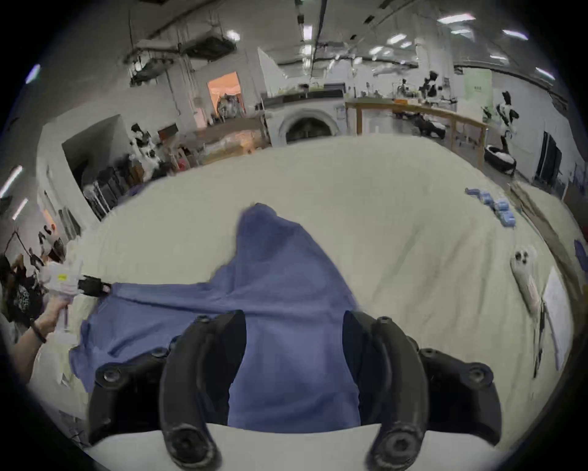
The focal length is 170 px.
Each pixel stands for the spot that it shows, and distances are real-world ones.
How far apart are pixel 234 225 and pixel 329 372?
31.6cm

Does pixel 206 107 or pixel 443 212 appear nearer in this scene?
pixel 443 212

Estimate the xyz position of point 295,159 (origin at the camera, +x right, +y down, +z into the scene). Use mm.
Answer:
(7, -276, 593)

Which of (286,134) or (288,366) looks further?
(286,134)

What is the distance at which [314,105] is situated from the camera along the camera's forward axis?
38.80 inches

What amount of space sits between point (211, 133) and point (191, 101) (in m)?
5.097

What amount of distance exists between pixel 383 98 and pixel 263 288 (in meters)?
1.629

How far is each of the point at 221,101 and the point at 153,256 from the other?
1499 mm

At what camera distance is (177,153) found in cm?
339.0

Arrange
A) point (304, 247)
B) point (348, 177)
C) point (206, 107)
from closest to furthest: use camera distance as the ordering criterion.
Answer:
1. point (304, 247)
2. point (348, 177)
3. point (206, 107)

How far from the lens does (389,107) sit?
938 millimetres

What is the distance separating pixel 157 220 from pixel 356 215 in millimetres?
589

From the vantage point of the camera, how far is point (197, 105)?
4.140 m

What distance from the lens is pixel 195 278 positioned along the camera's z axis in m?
0.267

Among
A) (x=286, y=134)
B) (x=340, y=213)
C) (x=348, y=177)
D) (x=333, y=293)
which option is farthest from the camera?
(x=286, y=134)

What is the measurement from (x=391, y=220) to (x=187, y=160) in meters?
4.725

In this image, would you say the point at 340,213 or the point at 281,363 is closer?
the point at 281,363

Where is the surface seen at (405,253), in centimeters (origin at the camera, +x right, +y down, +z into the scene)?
(16.9, 2.7, 22.8)

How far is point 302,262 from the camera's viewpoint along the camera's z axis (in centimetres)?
24.5

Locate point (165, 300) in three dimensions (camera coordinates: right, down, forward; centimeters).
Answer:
(-21.9, 10.9, 23.1)

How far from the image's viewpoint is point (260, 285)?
0.230m

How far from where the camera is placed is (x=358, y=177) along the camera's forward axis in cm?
41.5

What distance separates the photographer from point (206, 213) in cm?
42.2
